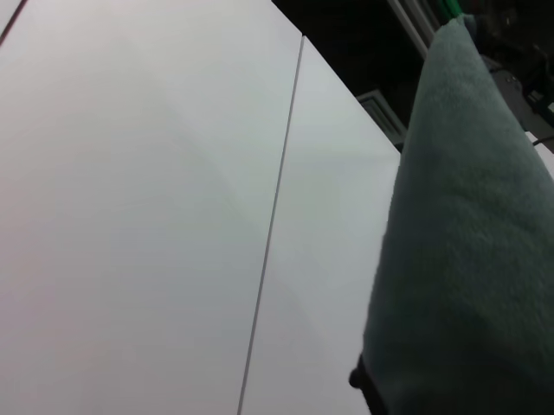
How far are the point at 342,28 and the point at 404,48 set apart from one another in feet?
1.074

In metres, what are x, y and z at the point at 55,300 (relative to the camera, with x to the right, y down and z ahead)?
(-0.182, 0.076, 0.450)

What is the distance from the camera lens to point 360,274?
2.769 ft

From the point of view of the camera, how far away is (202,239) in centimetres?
59.6

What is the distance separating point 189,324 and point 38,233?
0.176 meters

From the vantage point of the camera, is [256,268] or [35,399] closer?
[35,399]

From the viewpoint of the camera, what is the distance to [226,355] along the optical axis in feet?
1.879

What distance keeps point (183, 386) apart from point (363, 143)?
2.056 feet

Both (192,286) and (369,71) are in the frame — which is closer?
(192,286)

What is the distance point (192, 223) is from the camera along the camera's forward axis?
23.23 inches

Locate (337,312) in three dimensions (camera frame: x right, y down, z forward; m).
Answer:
(0.094, 0.147, 0.759)

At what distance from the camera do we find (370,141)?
103.3cm

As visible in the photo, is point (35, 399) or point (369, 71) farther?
point (369, 71)

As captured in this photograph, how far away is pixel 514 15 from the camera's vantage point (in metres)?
2.634

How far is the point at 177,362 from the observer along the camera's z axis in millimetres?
523

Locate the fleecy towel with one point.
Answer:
[459, 259]

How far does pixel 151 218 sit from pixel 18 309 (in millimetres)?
161

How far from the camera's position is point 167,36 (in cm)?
65.8
